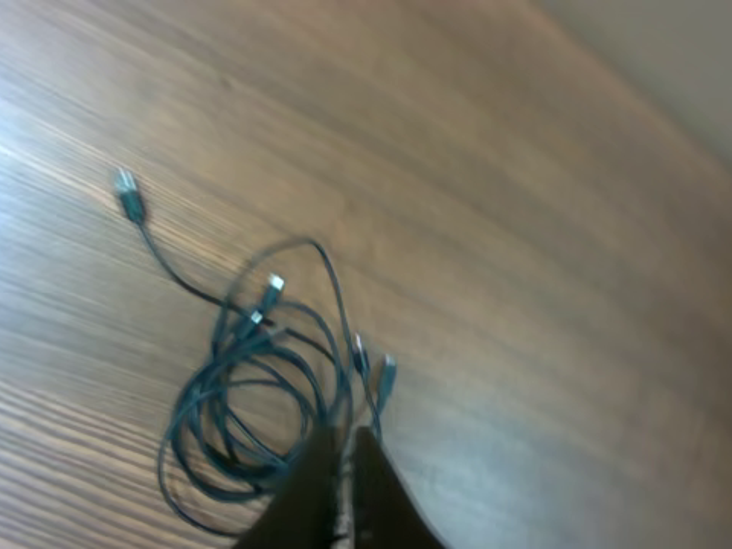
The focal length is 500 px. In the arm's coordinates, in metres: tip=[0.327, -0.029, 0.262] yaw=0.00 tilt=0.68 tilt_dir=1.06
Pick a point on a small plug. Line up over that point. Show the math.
Small plug: at (127, 188)
Where the gripper would land: (205, 365)
Error right in the image ≈ -0.058 m
Error up in the image ≈ 0.121 m
Image right, in the arm's axes = (cos(yaw), sin(yaw)) = (cos(0.00), sin(0.00)) = (1.000, 0.000)
Image up, in the arm's axes = (-sin(yaw), cos(yaw)) = (0.000, 1.000)
Move = error right · image right + error up · image up = -0.058 · (1.000, 0.000) + 0.121 · (0.000, 1.000) = (-0.058, 0.121) m
Goal = tip + move = (0.327, -0.029) + (-0.058, 0.121) = (0.269, 0.092) m
Distance to move = √((-0.058)² + 0.121²) = 0.134 m
Lined up before the move (within 0.02 m)? 0.134 ≥ 0.02, so no
